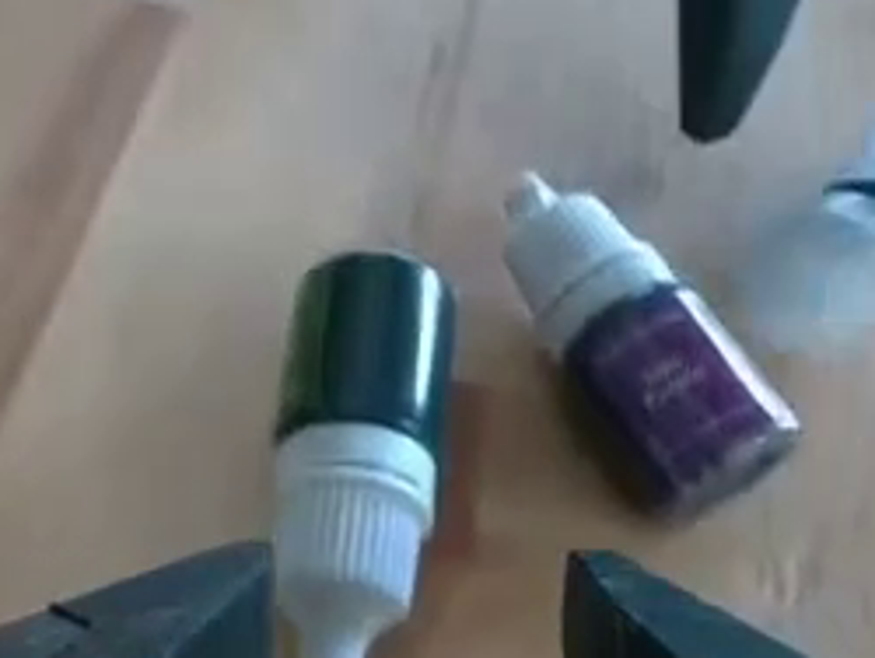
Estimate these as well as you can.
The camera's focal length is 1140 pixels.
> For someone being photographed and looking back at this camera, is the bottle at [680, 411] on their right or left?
Left
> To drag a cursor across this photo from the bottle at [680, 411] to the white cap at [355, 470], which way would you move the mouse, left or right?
Left
